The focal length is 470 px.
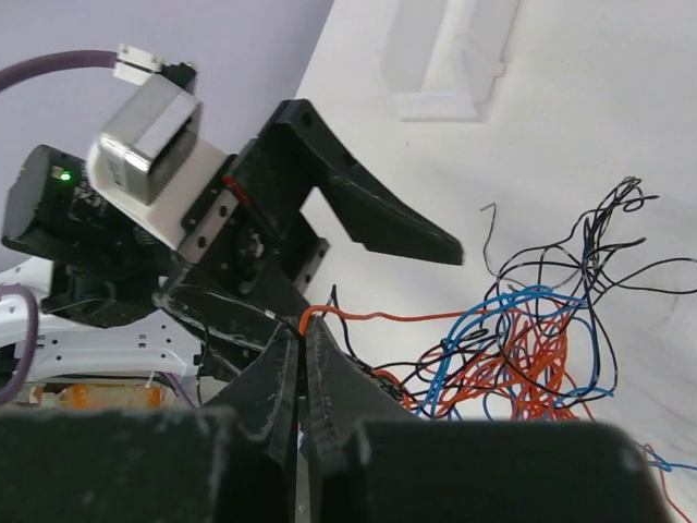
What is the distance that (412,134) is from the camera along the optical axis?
0.574m

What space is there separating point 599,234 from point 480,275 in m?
0.111

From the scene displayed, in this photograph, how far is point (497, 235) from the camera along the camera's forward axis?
0.470m

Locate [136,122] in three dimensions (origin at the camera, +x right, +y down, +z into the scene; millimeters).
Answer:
(-85, -56, 181)

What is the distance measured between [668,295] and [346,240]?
1.170 feet

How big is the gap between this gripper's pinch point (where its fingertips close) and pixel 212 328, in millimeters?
74

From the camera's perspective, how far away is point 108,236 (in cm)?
25.5

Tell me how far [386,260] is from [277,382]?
1.583ft

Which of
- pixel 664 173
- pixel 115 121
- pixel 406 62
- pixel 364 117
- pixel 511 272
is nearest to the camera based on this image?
pixel 115 121

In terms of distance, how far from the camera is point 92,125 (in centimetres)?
67.0

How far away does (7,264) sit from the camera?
690 millimetres

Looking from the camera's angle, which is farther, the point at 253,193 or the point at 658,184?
the point at 658,184

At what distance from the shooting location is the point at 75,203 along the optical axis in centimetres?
23.8

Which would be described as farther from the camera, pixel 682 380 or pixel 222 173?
pixel 682 380

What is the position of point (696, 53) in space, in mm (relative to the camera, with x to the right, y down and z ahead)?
(261, -156, 378)

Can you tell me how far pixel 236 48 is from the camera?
74.5 centimetres

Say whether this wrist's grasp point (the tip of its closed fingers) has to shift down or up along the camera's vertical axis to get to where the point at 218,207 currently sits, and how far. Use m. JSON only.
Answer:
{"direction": "up", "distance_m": 0.044}

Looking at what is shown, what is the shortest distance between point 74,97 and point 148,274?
1.647ft

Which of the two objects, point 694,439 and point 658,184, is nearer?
point 694,439

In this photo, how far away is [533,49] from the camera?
1.566 ft

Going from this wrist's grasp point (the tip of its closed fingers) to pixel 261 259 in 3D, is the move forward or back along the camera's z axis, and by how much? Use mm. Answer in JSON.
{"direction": "forward", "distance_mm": 108}

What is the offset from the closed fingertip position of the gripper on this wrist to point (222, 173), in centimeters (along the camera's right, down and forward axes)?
(-4.8, -6.2, 8.4)

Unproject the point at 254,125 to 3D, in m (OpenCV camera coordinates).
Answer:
(-0.171, -0.243, 0.827)

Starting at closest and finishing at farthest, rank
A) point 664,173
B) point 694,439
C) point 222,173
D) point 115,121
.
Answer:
point 115,121 → point 222,173 → point 694,439 → point 664,173

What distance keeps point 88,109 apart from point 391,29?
450 millimetres

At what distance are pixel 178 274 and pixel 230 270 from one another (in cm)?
4.3

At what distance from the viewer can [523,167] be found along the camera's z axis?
0.464 meters
